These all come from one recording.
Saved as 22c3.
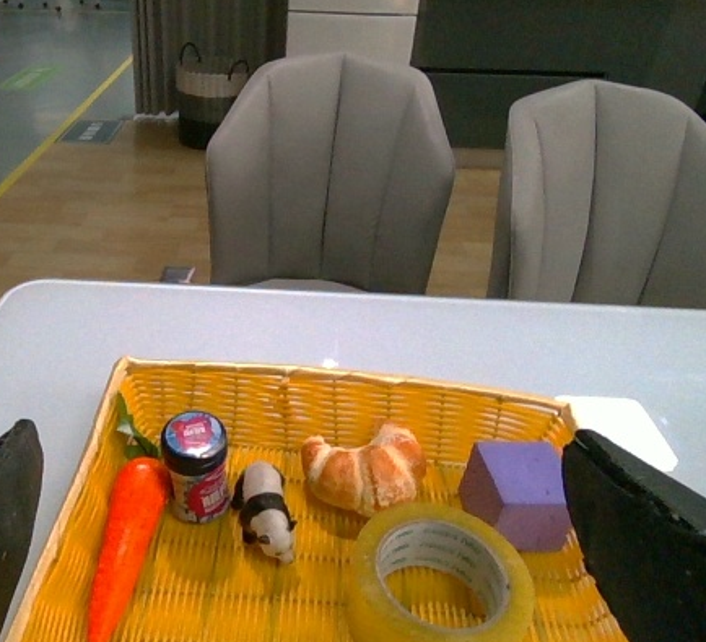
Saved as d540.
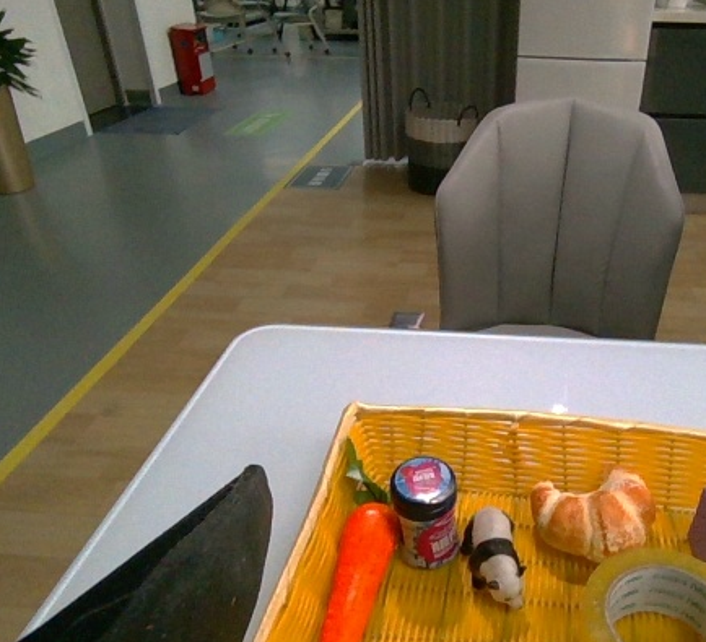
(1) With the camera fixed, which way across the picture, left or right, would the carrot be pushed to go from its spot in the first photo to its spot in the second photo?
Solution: right
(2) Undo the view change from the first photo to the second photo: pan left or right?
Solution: right
